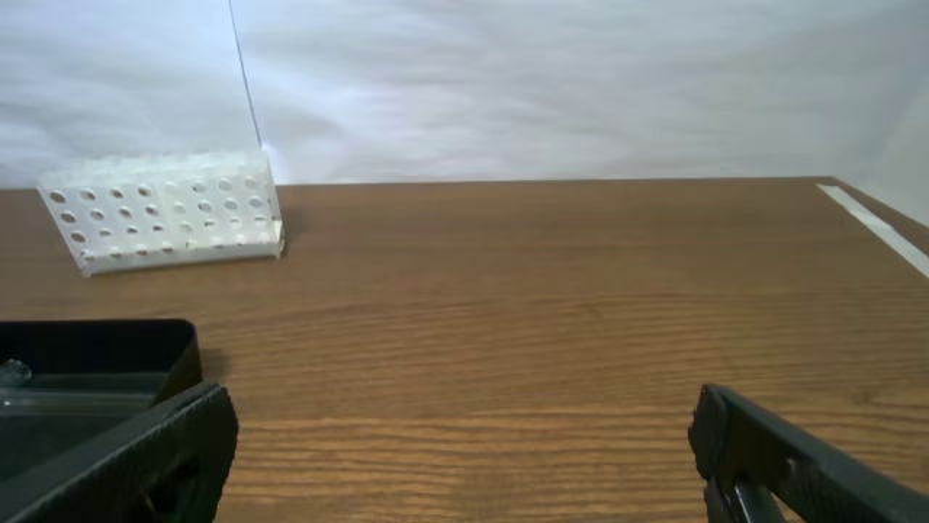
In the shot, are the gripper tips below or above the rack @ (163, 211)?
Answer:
In the shot, the gripper tips are below the rack @ (163, 211).
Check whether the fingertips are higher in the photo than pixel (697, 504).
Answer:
Yes.
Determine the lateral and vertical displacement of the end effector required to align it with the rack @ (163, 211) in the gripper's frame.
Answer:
The gripper should go 27.8 cm to the left and 8.6 cm down.
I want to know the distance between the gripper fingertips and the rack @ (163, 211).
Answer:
Around 43.4 cm to the rack @ (163, 211).
